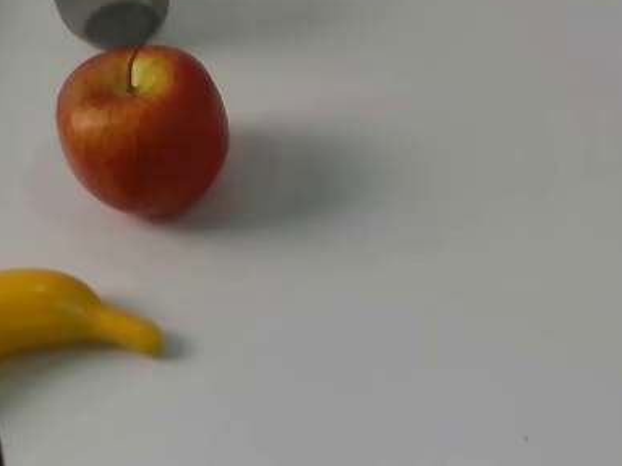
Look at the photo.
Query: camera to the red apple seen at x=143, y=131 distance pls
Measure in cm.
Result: Roughly 43.9 cm
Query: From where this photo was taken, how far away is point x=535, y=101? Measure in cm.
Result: Roughly 51.3 cm
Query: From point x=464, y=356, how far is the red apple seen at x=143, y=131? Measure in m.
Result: Roughly 0.173 m
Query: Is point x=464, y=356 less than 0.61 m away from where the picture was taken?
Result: Yes
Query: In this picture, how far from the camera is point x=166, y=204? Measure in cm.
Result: Roughly 46.5 cm
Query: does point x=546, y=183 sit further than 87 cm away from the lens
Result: No
